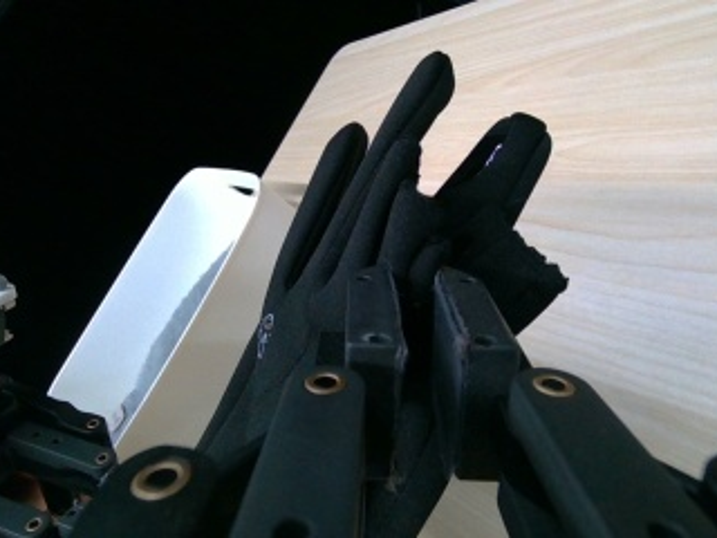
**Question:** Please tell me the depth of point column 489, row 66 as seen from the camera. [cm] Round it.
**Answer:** 40 cm, roughly.

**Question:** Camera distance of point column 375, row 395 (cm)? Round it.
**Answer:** I'd estimate 7 cm.

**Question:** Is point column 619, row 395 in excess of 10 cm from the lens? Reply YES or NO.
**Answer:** YES

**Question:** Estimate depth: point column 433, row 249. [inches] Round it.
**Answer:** I'd say 4 in.

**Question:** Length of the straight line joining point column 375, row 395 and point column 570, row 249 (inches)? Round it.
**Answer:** They're about 9 in apart.

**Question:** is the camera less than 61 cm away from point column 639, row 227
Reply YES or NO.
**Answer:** YES

